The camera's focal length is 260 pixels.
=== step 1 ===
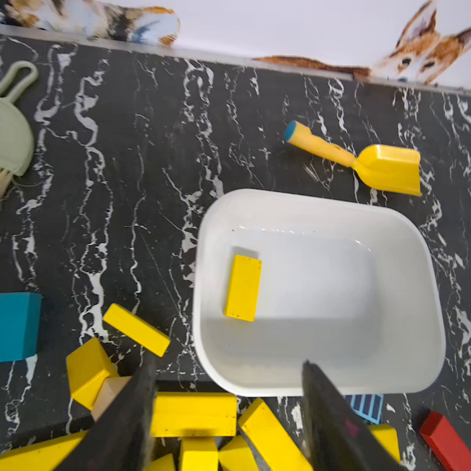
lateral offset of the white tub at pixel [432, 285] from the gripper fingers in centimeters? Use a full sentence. To line the gripper up with the white tub at pixel [432, 285], it needs to move 20 cm to the right.
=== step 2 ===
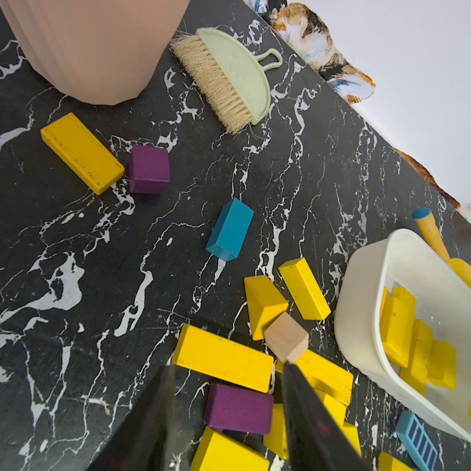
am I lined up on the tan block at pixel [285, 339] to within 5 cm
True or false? False.
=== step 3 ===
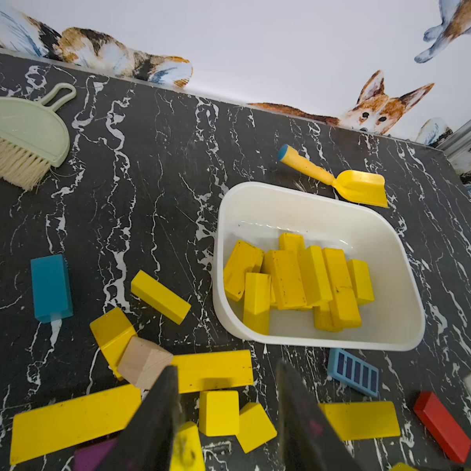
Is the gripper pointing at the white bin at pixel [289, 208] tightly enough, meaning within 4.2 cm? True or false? False.
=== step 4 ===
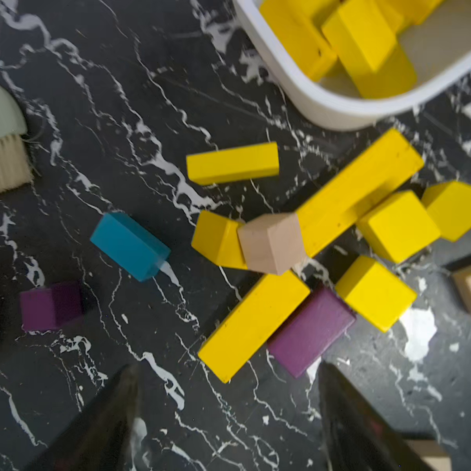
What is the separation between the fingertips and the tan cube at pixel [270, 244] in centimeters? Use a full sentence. The tan cube at pixel [270, 244] lies roughly 8 cm from the fingertips.
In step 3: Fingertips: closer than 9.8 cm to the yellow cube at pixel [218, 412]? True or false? False.
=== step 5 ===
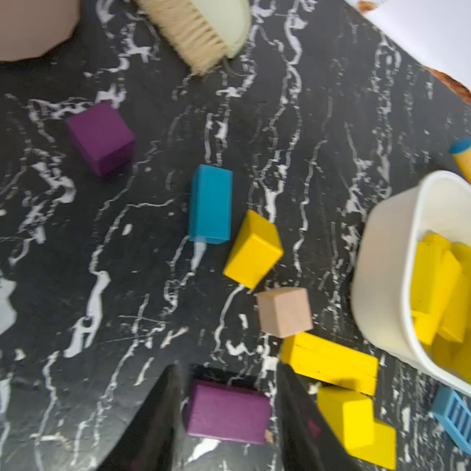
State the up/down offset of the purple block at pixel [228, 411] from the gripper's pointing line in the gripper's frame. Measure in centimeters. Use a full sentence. In the gripper's frame, the purple block at pixel [228, 411] sits relative to its pointing line, up or down, at 10 cm down.
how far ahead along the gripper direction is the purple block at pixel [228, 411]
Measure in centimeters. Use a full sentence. Only counting the approach direction, the purple block at pixel [228, 411] is forward of the fingertip plane by 5 cm.
